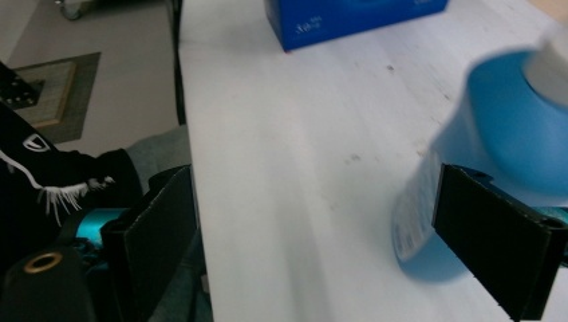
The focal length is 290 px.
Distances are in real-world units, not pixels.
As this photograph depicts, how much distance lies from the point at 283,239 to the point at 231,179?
0.274ft

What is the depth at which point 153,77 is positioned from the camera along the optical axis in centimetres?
138.6

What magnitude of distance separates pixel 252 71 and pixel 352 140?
0.547ft

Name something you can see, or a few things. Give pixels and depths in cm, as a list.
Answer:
- blue box (348, 16): 38.2 cm
- blurred bottle (503, 121): 12.0 cm

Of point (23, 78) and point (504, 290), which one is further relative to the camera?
point (23, 78)

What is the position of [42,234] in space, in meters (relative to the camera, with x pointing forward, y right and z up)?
(0.274, -0.229, -0.070)

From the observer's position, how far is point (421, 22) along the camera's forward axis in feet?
1.35

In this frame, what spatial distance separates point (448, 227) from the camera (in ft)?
0.30

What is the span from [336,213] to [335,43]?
0.25 m

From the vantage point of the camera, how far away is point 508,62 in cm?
13.1

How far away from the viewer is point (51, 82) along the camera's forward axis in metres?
1.40

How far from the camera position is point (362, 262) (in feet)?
0.80

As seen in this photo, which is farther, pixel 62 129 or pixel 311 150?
pixel 62 129

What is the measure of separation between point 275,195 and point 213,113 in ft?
0.45

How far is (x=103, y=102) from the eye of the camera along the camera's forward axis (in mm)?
1317

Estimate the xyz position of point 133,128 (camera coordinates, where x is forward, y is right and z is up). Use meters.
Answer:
(1.214, -0.629, 0.135)

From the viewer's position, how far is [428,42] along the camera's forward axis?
1.273ft

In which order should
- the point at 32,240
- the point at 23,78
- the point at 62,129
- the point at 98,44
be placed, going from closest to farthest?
the point at 32,240 < the point at 62,129 < the point at 23,78 < the point at 98,44
